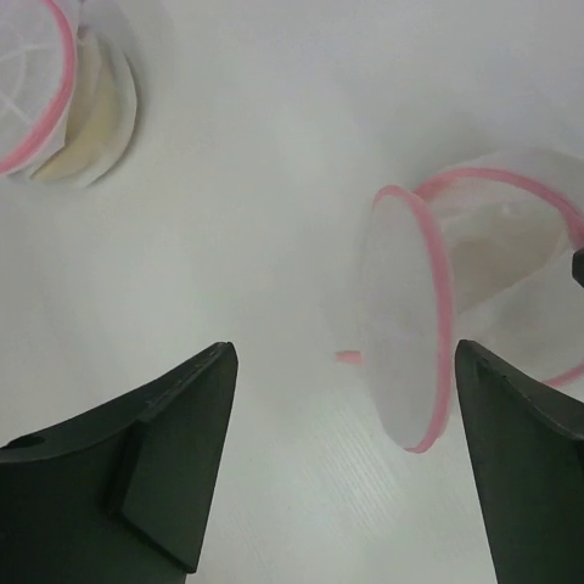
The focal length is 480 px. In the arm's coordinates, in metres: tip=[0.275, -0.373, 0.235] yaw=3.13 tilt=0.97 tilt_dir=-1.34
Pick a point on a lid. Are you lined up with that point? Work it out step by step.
Lid: pixel (11, 85)
Where the gripper would land, going straight down: (415, 340)
Error right in the image ≈ -0.319 m
Error up in the image ≈ 0.198 m
Image right, in the arm's axes = (cos(yaw), sin(yaw)) = (cos(3.13), sin(3.13)) = (-1.000, 0.012)
Image up, in the arm's axes = (-sin(yaw), cos(yaw)) = (-0.012, -1.000)
Move = error right × image right + error up × image up = -0.319 × (-1.000, 0.012) + 0.198 × (-0.012, -1.000) = (0.317, -0.202) m
New position = tip + move = (0.275, -0.373) + (0.317, -0.202) = (0.592, -0.575) m
Distance to move = √(0.317² + (-0.202)²) = 0.376 m
Lined up (within 0.02 m)? 0.376 ≥ 0.02, so no
